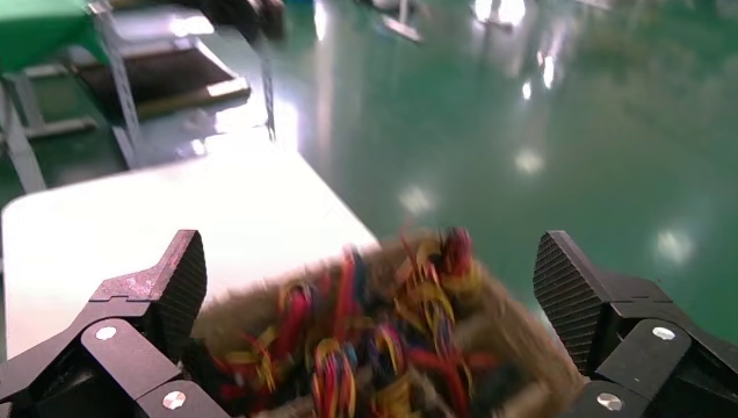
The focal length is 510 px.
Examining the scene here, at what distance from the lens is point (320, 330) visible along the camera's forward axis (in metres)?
0.396

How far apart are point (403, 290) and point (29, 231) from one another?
664 mm

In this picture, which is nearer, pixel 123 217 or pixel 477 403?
pixel 477 403

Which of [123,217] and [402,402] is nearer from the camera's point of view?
[402,402]

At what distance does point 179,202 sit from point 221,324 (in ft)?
1.609

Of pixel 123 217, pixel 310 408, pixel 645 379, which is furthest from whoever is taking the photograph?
pixel 123 217

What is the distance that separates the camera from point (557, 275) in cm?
13.4

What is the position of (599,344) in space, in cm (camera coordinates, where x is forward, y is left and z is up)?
(11.6, -5.1, -3.0)

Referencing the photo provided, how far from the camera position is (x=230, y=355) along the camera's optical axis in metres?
0.383

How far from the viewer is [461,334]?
415mm

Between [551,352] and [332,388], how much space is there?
175 millimetres

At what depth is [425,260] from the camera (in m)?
0.424

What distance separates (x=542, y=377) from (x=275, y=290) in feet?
0.712

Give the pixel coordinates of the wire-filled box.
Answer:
(492,394)

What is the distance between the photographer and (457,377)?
395mm

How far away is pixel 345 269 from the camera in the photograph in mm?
401

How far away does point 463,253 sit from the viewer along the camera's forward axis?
42.1cm

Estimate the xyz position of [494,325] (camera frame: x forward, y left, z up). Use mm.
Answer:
(428, -104, -97)
